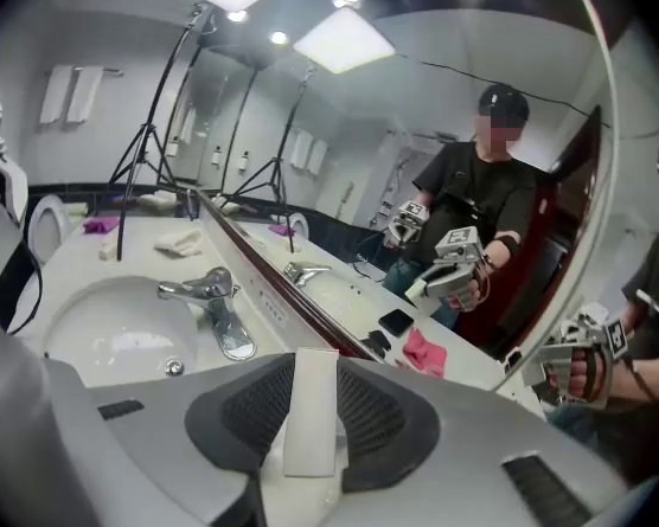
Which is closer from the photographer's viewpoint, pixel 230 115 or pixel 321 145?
pixel 230 115

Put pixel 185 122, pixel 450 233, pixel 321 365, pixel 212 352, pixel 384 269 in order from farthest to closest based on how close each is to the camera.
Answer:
1. pixel 384 269
2. pixel 185 122
3. pixel 450 233
4. pixel 212 352
5. pixel 321 365

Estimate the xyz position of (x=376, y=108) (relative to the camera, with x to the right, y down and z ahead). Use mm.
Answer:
(506, -1613, 1496)

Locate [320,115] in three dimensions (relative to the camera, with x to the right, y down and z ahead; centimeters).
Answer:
(-7.4, -153.2, 153.6)

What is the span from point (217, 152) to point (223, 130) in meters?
0.18

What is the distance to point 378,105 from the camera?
57.07 inches

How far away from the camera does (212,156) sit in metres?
1.15

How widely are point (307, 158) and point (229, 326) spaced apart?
1812 mm

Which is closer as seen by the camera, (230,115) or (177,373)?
(177,373)

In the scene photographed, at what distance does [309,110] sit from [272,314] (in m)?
1.93

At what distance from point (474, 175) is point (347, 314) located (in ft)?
2.38

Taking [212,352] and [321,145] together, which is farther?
[321,145]

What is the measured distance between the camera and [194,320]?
31.4 cm

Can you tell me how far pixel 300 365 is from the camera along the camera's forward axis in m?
0.11

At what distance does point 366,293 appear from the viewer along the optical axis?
724 mm

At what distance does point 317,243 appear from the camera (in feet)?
7.13

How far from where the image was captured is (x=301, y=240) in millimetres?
1076

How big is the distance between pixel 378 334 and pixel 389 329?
0.13 m

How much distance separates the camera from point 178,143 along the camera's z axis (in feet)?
3.04

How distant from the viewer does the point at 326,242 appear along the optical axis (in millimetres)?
2098

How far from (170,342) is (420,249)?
882mm

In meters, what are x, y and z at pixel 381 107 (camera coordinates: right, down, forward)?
(0.544, -1.592, 1.455)

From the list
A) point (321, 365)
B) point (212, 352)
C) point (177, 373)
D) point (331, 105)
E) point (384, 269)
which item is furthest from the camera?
point (384, 269)
